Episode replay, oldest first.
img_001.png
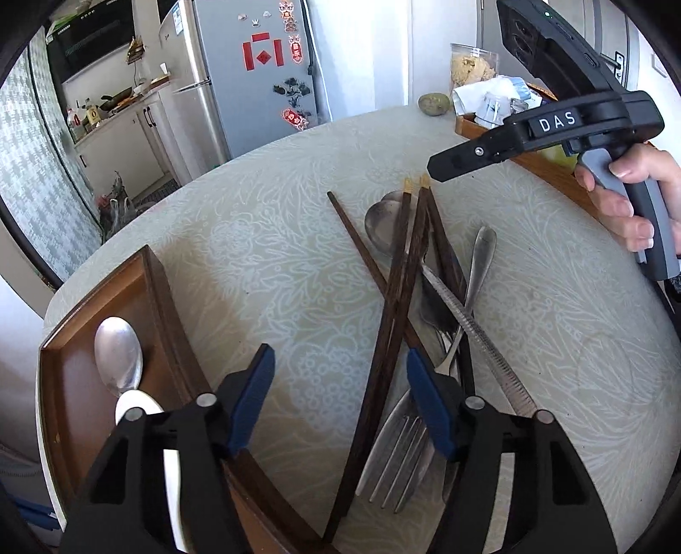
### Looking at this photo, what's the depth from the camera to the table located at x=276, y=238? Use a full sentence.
From where the picture was taken, the table located at x=276, y=238 is about 20.1 cm away.

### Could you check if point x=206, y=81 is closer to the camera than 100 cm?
Yes

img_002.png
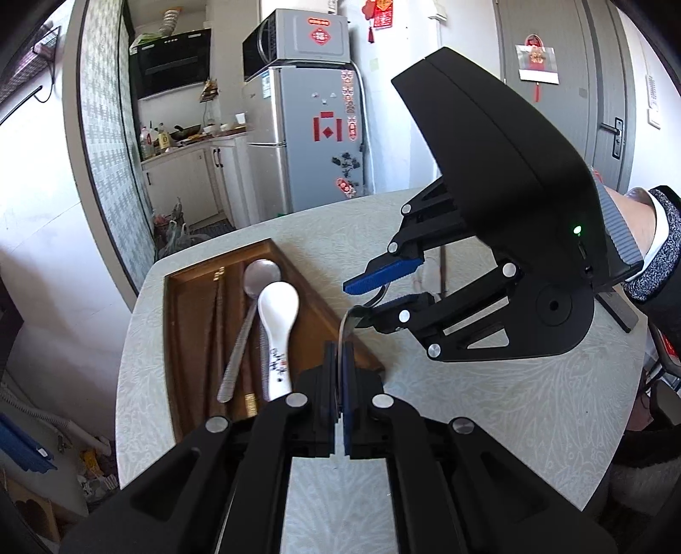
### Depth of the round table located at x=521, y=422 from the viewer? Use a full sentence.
The camera sees the round table located at x=521, y=422 at a depth of 15.8 cm.

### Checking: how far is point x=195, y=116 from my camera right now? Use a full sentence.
The camera sees point x=195, y=116 at a depth of 180.2 cm.

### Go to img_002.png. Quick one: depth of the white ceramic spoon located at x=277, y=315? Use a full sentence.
The distance between the lens and the white ceramic spoon located at x=277, y=315 is 25.8 cm.

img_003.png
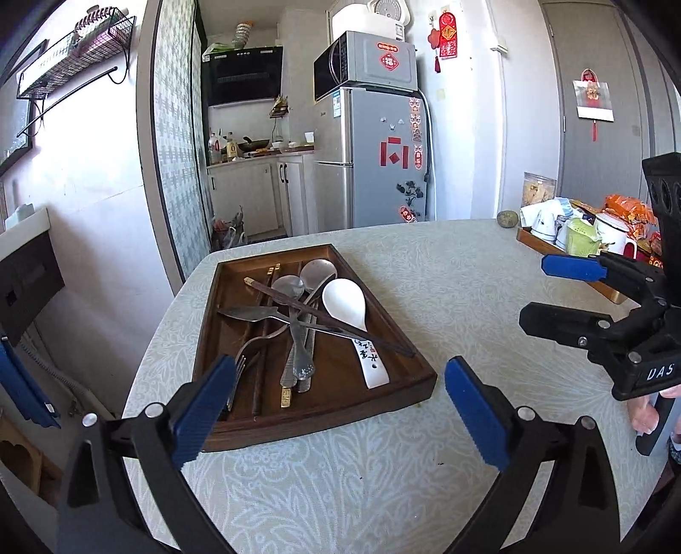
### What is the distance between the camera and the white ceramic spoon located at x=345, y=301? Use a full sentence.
Looking through the camera, the white ceramic spoon located at x=345, y=301 is about 26.4 cm away.

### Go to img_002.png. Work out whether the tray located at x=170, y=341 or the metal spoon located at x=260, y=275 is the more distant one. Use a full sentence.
Of the tray located at x=170, y=341 and the metal spoon located at x=260, y=275, the camera is farther from the metal spoon.

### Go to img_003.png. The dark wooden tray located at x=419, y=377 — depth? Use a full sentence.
The dark wooden tray located at x=419, y=377 has a depth from the camera of 16.7 cm.

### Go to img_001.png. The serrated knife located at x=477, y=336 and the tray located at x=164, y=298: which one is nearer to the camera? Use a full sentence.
The serrated knife located at x=477, y=336 and the tray located at x=164, y=298 differ in depth, and the closer of them is the serrated knife.

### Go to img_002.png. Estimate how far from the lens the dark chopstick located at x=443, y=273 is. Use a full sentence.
Along the camera's viewing axis, the dark chopstick located at x=443, y=273 is 33.9 cm out.

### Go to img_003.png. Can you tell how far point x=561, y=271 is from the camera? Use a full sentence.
Point x=561, y=271 appears at a camera distance of 15.2 cm.

